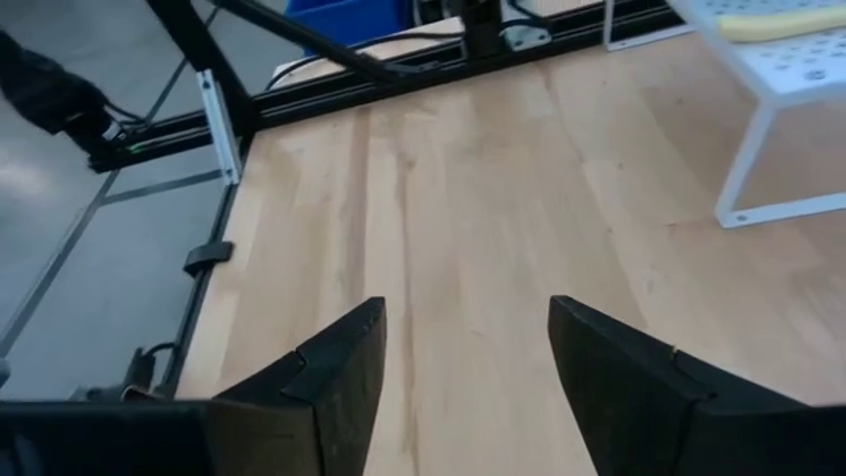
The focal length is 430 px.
* **lateral correction for the pale yellow handle:** right
* **remaining stroke from the gripper tips to the pale yellow handle (metres):** 0.225
* **the pale yellow handle vert. offset from the gripper's centerline, wrist cam (metres):** 0.091 up
